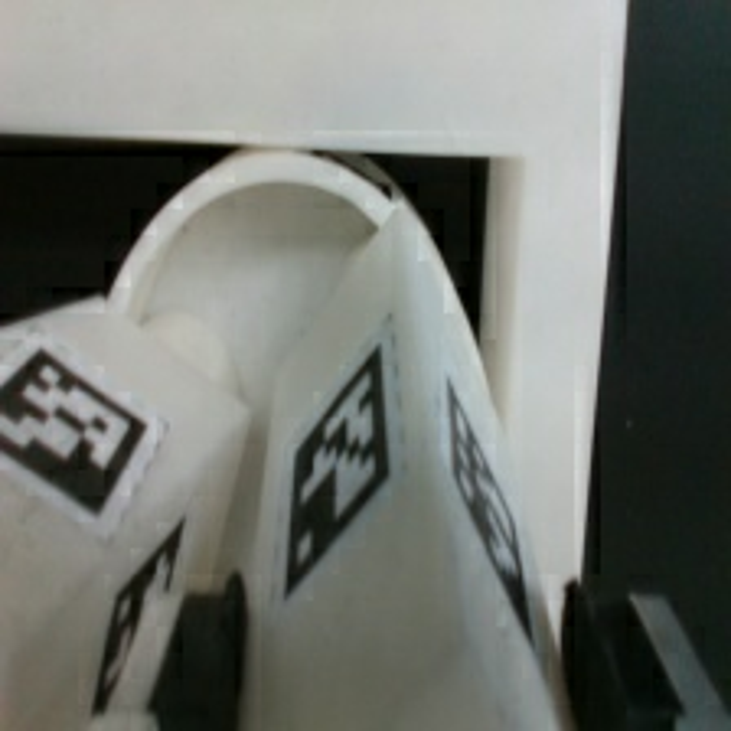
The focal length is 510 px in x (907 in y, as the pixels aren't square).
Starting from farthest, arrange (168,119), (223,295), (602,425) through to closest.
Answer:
(602,425)
(223,295)
(168,119)

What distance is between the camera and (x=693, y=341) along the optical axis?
0.155m

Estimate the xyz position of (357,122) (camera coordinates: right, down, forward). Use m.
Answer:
(-0.003, -0.029, 0.111)

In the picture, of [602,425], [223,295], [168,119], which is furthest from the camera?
[602,425]

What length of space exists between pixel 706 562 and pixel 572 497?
73 mm

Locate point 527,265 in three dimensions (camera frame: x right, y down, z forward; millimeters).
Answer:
(36, -12, 118)

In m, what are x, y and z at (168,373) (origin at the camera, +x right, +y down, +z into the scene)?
(-0.045, 0.002, 0.115)

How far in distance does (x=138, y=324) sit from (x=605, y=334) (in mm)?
128

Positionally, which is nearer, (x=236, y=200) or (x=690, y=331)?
(x=236, y=200)

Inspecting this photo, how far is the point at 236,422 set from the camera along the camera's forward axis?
12.1 cm

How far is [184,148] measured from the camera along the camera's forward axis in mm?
138

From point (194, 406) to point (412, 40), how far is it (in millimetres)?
65

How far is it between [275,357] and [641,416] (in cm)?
11.0

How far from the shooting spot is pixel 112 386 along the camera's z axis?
10.3cm

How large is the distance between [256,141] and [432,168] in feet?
0.171

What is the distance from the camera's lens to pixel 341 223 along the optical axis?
130mm

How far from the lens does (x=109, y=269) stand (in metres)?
0.144

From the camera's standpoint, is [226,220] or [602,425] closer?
[226,220]

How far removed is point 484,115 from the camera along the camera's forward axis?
113 mm

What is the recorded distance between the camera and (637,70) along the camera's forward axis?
0.464 feet

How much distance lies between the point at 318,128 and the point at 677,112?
0.102 meters

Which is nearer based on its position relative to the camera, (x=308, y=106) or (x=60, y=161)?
(x=308, y=106)

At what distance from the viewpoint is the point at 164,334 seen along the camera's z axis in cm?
12.6
